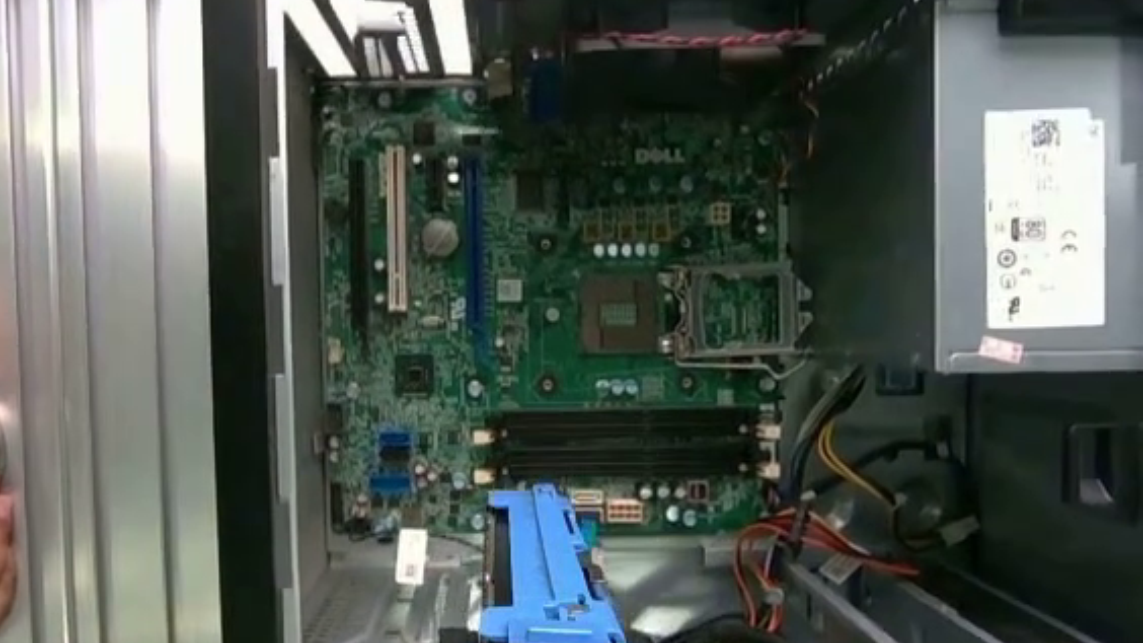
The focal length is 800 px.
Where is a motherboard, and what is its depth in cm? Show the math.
Location: (564, 299)
Opposite edges: (323, 307), (801, 311)
Size in pixels = √((801 - 323)² + (311 - 307)²) = 478 px
Real size ≈ 24.9 cm
Depth = focal length · real size / size in pixels = 800 · 24.9 / 478 = 41.7 cm
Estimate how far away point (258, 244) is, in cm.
27.6
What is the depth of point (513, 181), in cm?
43.0
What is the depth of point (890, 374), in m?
0.440
